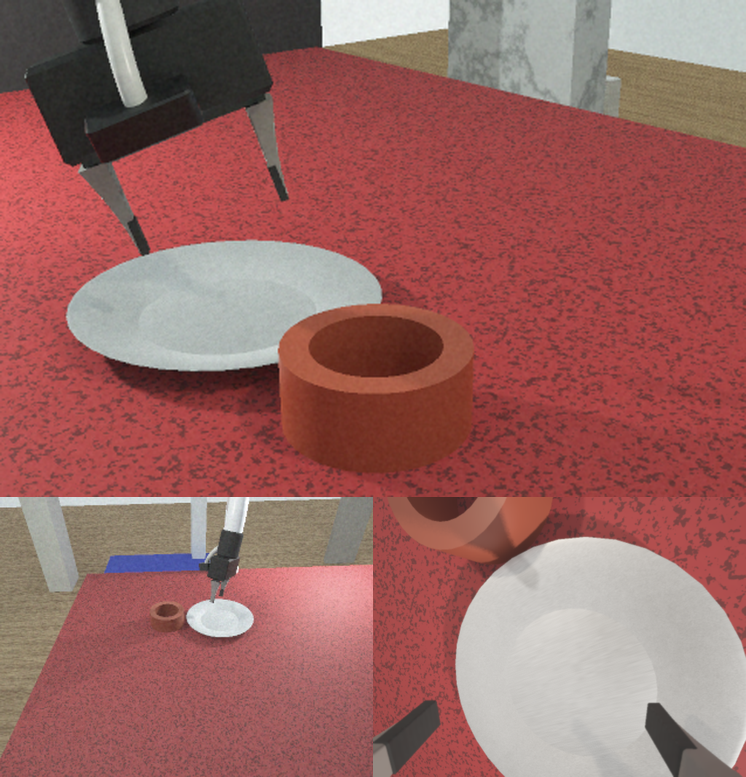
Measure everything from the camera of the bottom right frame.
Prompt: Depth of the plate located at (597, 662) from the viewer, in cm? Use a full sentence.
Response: The plate located at (597, 662) lies at roughly 15.0 centimetres from the camera.

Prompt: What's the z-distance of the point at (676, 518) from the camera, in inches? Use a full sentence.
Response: From the lens, the point at (676, 518) is about 4.9 inches away.

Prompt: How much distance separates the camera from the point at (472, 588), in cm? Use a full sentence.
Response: The point at (472, 588) appears at a camera distance of 18.3 centimetres.

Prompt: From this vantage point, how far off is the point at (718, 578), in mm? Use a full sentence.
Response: The camera sees the point at (718, 578) at a depth of 121 millimetres.

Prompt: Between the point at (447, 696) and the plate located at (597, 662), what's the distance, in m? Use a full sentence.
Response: The plate located at (597, 662) lies at a distance from the point at (447, 696) of about 0.171 metres.

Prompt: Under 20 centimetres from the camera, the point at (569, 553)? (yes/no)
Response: Yes.

